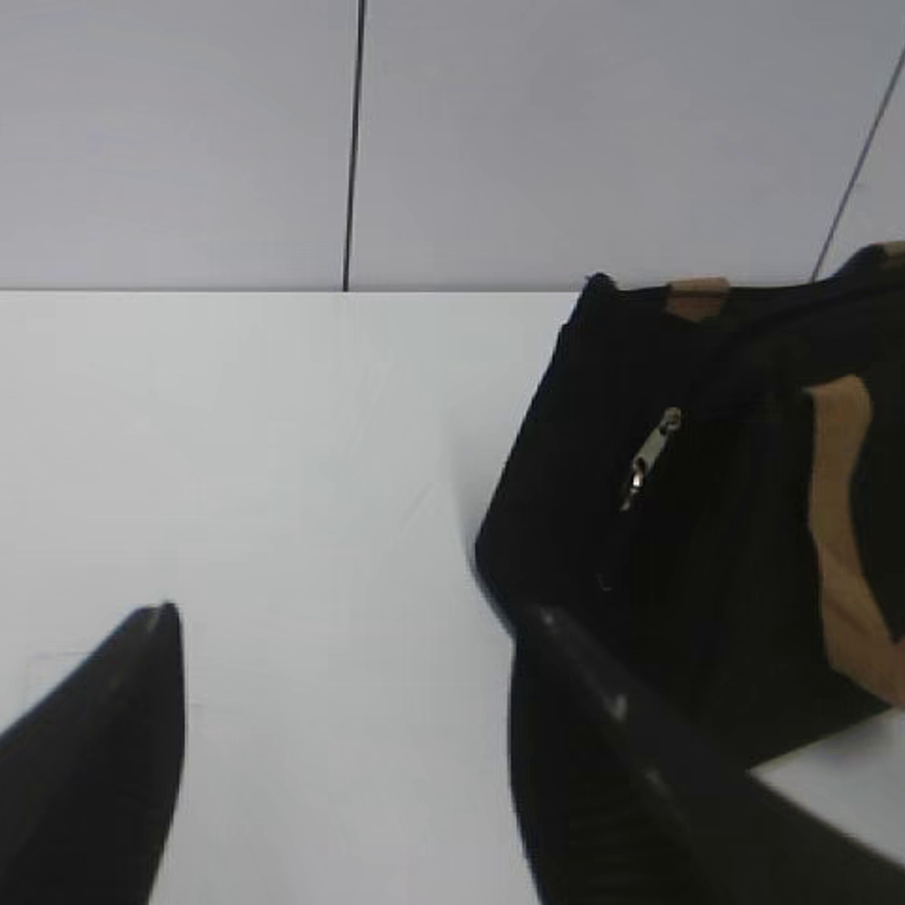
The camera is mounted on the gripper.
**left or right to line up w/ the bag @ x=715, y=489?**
right

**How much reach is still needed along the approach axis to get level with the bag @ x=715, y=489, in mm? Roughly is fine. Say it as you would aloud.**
two hundred thirteen millimetres

